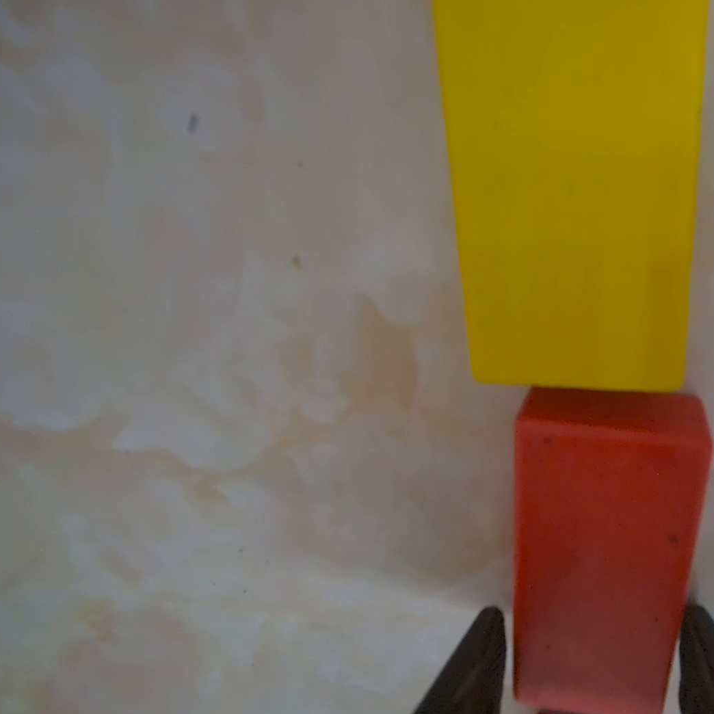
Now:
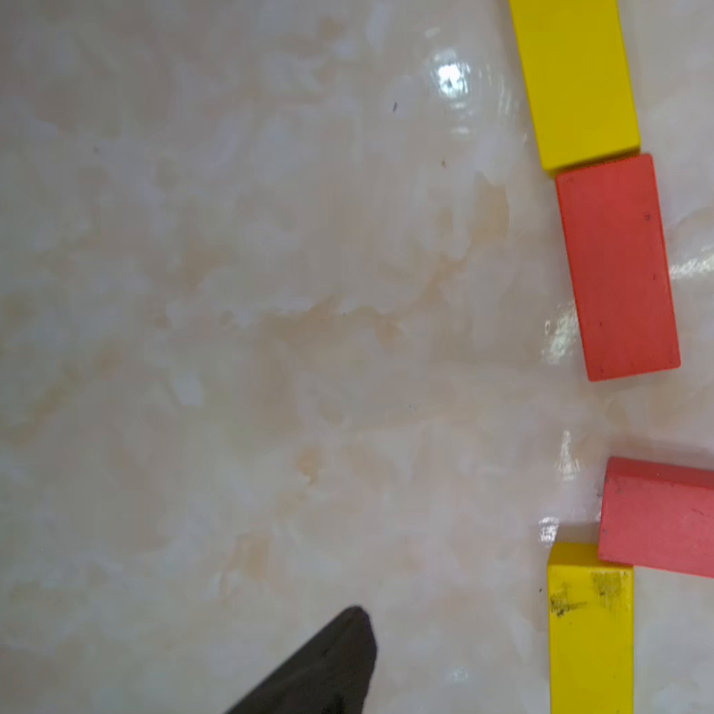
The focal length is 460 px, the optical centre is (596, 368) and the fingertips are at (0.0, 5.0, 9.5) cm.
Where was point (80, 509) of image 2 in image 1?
out of view
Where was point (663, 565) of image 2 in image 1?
out of view
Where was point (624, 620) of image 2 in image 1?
out of view
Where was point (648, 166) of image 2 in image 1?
[699, 465]
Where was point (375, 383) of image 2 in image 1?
[187, 550]
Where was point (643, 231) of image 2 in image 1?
[658, 554]
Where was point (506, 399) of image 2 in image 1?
[395, 619]
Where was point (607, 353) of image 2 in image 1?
[550, 681]
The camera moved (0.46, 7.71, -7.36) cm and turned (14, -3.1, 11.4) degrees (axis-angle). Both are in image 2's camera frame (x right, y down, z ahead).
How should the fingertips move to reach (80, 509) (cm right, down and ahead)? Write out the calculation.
In image 1: out of view, so can't triangulate
Depth by eye ~ 19.4 cm
Right of the camera ~ -21.9 cm
Down from the camera ~ 5.6 cm
From the fingertips = (right, down, depth) - fingertips = (-21.9, 5.6, 19.4) - (0.0, 5.0, 9.5) = (-21.9, 0.6, 9.9) cm
Between the fingers? no
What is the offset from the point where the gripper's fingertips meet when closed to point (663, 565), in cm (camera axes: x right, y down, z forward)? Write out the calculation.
In image 1: out of view, so can't triangulate
Depth by eye ~ 15.6 cm
Right of the camera ~ 2.3 cm
Down from the camera ~ 6.3 cm
From the fingertips = (right, down, depth) - fingertips = (2.3, 6.3, 15.6) - (0.0, 5.0, 9.5) = (2.3, 1.3, 6.1) cm
Between the fingers? no
